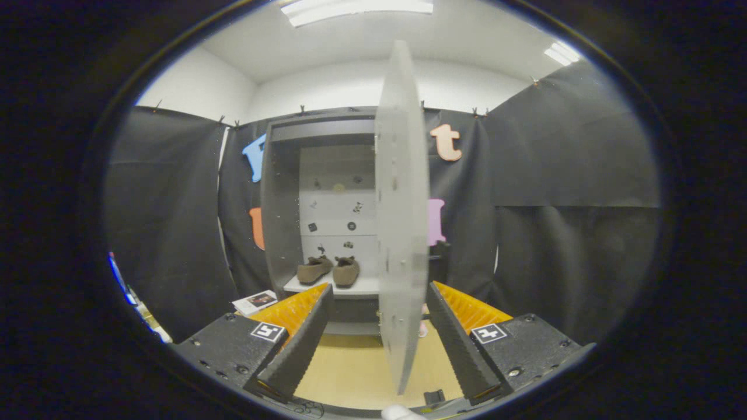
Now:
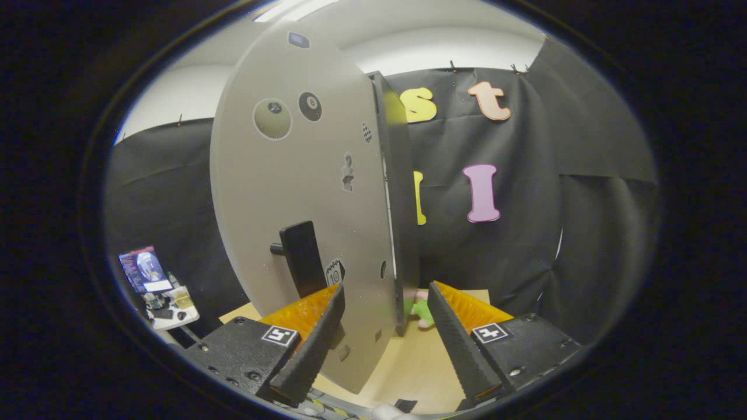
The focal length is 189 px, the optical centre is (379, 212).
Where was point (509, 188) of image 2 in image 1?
[454, 217]
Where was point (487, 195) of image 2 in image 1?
[436, 223]
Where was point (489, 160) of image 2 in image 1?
[440, 194]
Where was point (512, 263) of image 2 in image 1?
[458, 279]
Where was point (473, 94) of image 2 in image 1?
[433, 135]
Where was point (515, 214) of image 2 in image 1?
[458, 239]
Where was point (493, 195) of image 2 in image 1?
[441, 224]
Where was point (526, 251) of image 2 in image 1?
[470, 268]
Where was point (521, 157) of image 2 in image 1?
[466, 192]
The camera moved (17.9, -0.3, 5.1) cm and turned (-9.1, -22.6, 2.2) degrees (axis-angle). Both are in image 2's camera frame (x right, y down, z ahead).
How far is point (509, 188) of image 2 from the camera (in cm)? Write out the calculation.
Same point in image 1: (454, 217)
Lens distortion: too large to triangulate
Depth ≈ 73.0 cm
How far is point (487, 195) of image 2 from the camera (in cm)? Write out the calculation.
Same point in image 1: (436, 223)
Lens distortion: too large to triangulate
Depth ≈ 77.9 cm
